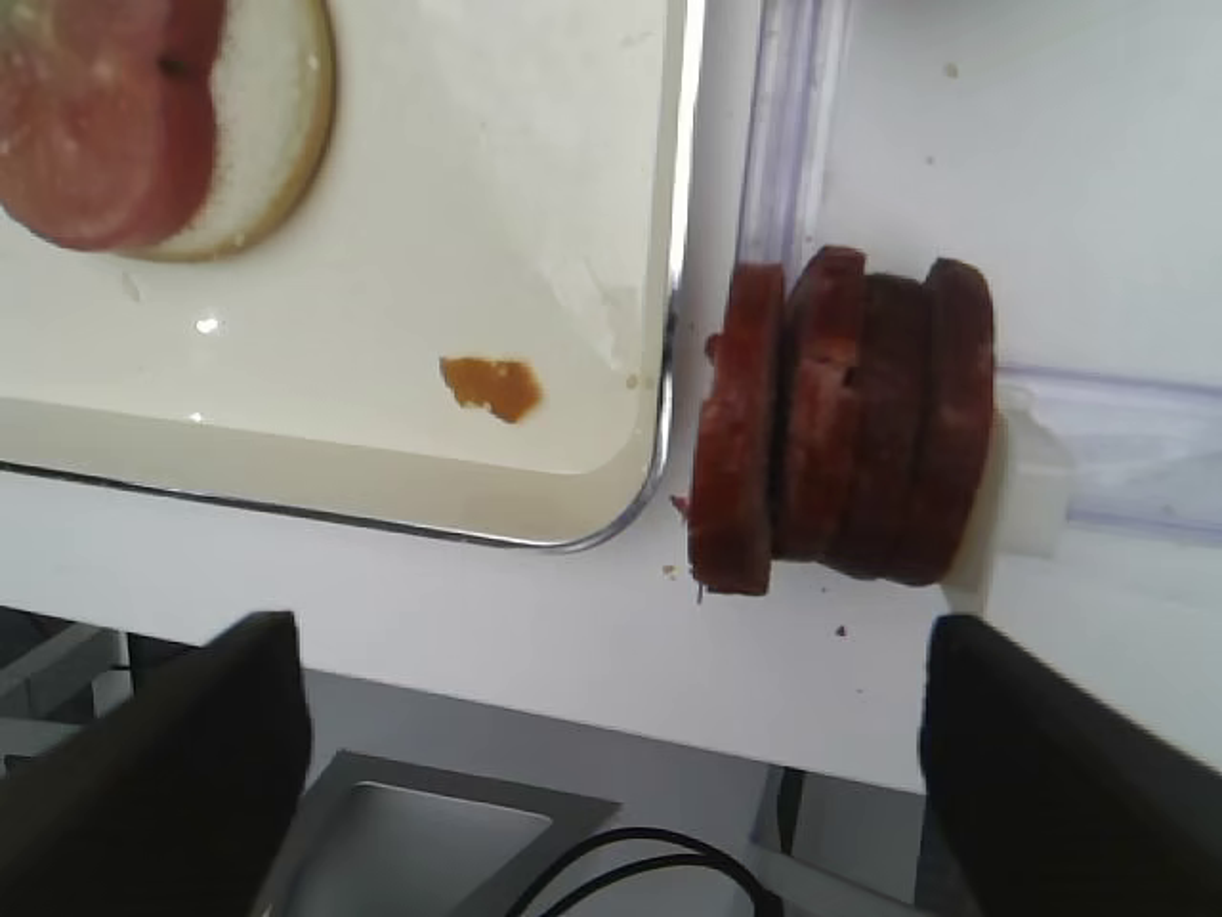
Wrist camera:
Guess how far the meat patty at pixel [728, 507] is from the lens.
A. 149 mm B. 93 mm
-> A
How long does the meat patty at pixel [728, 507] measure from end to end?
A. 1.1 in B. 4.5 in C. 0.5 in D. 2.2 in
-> D
